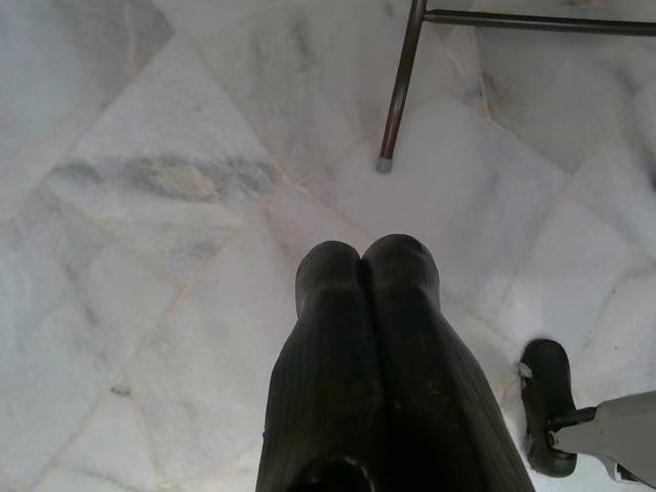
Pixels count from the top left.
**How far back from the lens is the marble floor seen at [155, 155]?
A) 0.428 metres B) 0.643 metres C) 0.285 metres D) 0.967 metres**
B) 0.643 metres

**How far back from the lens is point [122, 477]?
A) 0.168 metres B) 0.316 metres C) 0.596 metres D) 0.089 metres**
C) 0.596 metres

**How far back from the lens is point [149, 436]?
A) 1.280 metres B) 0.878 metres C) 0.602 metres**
C) 0.602 metres

